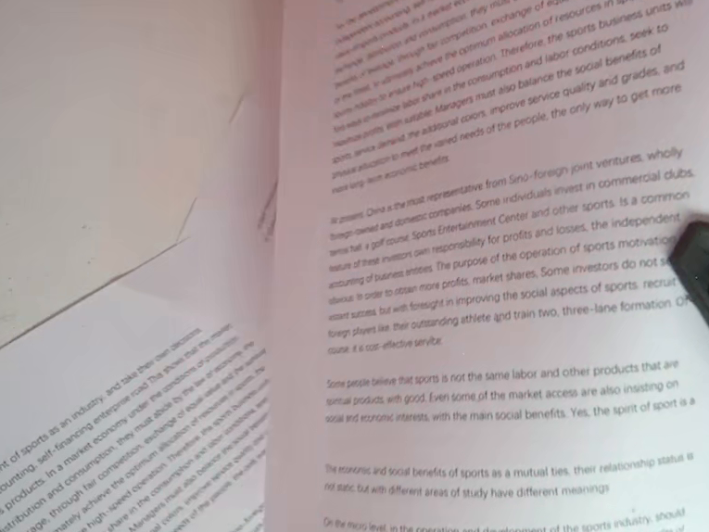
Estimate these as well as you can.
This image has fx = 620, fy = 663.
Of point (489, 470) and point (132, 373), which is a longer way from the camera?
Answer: point (132, 373)
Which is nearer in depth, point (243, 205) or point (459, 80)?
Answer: point (459, 80)
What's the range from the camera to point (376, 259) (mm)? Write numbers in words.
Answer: two hundred sixty-four millimetres
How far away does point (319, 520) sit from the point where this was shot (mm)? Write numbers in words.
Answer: two hundred fifty-seven millimetres
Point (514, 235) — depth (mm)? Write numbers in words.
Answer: two hundred thirty millimetres
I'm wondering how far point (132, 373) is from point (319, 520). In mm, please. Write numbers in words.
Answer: one hundred four millimetres
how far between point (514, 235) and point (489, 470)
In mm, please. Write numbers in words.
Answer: eighty-two millimetres
